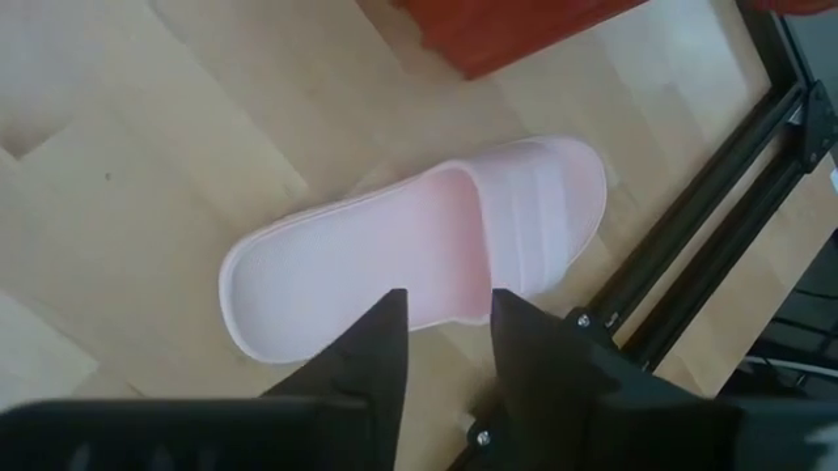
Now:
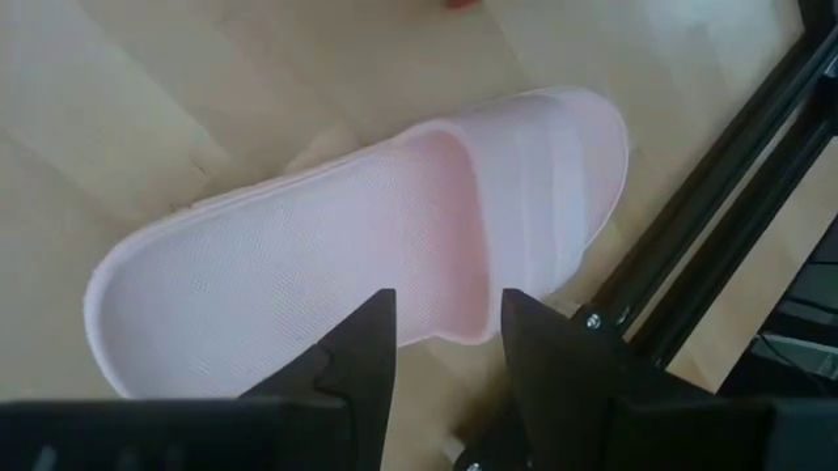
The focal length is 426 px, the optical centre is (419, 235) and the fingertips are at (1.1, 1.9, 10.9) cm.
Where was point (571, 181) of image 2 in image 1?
[556, 208]
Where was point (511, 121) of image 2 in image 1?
[507, 161]
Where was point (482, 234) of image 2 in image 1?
[486, 243]
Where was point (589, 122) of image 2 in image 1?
[572, 161]
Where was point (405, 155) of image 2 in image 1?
[430, 186]
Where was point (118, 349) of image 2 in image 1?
[242, 320]
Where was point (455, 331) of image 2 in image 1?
[469, 317]
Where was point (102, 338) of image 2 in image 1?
[232, 310]
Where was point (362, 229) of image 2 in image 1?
[399, 238]
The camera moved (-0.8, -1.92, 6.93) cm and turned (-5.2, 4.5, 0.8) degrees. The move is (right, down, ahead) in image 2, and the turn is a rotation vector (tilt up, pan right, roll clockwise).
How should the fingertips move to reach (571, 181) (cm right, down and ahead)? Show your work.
Match in image 1: (556, 208)
Lens distortion: small
Corrected for the turn = (556, 208) rotated by (5.2, -4.5, -0.8) degrees = (520, 168)
Shift in x = 520 - 571 = -51 px
Pixels from centre = 520 - 419 = 101 px
Depth = (focal length * move right - pixels from centre * move ahead) / shift = (426 * (-0.8) - 101 * 6.93) / (-51) = (-340.8 - 699.93) / (-51) = -1040.73 / (-51) = 20.4 cm
Right of the camera = (x - centre x) * depth / focal length = (571 - 419) * 20.4 / 426 = 7.3 cm
Down from the camera = (y - centre y) * depth / focal length = (181 - 235) * 20.4 / 426 = -2.6 cm
Offset = (right, down, depth) - fingertips = (7.3, -2.6, 20.4) - (1.1, 1.9, 10.9) = (6.2, -4.5, 9.5) cm
Between the fingers? no
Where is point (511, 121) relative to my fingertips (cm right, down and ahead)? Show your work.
Match in image 1: (507, 161)
Lens distortion: small
Corrected for the turn = (507, 161) rotated by (5.2, -4.5, -0.8) degrees = (473, 121)
Shift in x = 473 - 511 = -38 px
Pixels from centre = 473 - 419 = 54 px
Depth = (focal length * move right - pixels from centre * move ahead) / shift = (426 * (-0.8) - 54 * 6.93) / (-38) = (-340.8 - 374.22) / (-38) = -715.02 / (-38) = 18.8 cm
Right of the camera = (x - centre x) * depth / focal length = (511 - 419) * 18.8 / 426 = 4.1 cm
Down from the camera = (y - centre y) * depth / focal length = (121 - 235) * 18.8 / 426 = -5.0 cm
Offset = (right, down, depth) - fingertips = (4.1, -5.0, 18.8) - (1.1, 1.9, 10.9) = (3.0, -6.9, 7.9) cm
Between the fingers? no
